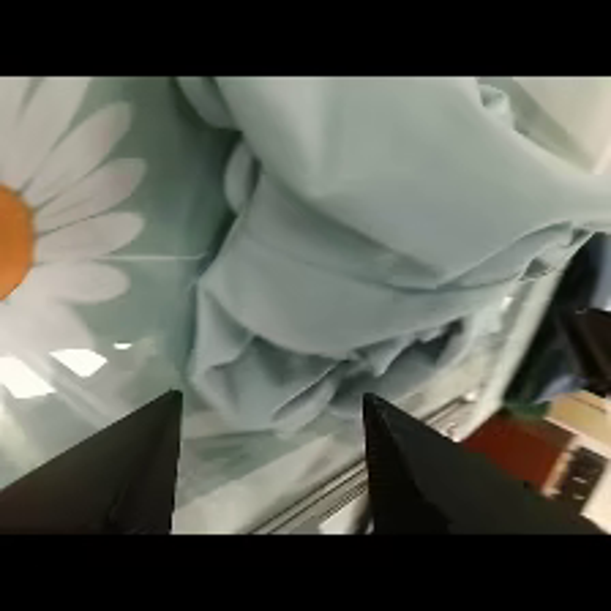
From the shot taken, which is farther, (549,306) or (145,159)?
(549,306)

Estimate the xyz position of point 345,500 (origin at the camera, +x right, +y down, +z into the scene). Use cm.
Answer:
(5.0, 15.2, 54.0)

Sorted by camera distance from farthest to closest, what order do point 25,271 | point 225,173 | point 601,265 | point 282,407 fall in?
point 601,265 > point 282,407 > point 225,173 > point 25,271

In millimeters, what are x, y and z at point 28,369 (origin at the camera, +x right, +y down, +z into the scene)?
(-82, 17, 209)

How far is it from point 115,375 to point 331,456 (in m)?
0.26

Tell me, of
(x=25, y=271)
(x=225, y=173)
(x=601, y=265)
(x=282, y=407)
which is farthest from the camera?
(x=601, y=265)

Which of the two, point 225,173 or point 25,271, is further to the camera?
point 225,173

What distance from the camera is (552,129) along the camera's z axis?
615 millimetres

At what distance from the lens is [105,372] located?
240mm

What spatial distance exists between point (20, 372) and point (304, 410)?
0.624 ft

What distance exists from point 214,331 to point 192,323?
0.034 feet

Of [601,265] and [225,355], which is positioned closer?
[225,355]

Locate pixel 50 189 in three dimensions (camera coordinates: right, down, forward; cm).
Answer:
(-6.8, -3.7, 18.9)

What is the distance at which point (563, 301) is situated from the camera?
1065mm

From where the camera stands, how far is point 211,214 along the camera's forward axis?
0.25 m

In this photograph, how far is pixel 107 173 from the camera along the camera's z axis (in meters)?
0.20

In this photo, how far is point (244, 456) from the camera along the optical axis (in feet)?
1.18

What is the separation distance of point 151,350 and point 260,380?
80mm

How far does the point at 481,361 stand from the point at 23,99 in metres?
0.72

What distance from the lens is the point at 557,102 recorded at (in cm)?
59.4

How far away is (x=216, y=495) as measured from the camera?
0.35 metres

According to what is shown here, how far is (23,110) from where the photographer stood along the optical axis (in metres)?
0.17

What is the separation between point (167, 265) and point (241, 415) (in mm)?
106
